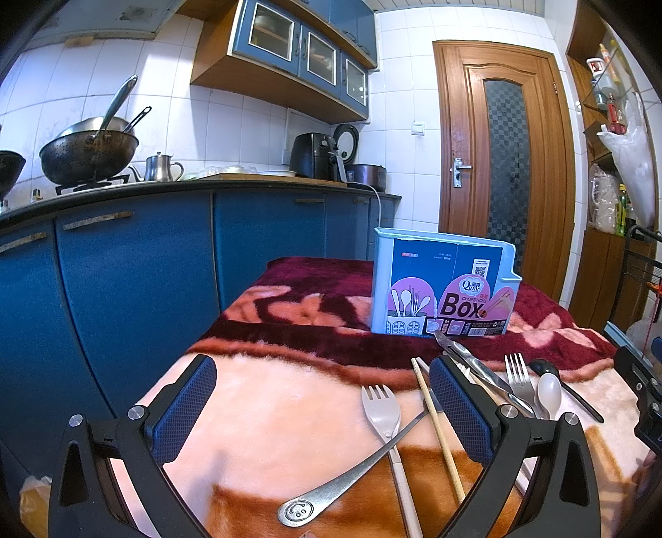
What's the camera depth reading for the metal spoon @ (356, 472)? Roughly is fine.
=> About 5 inches.
Need to know the nearer one: the knife @ (472, 360) or the pale fork @ (383, 414).
=> The pale fork.
4.2 inches — is the blanket @ (257, 414) closer than that to the camera?
=> No.
Which of the two, point (376, 150) or point (339, 256), is further from the camera?
=> Point (376, 150).
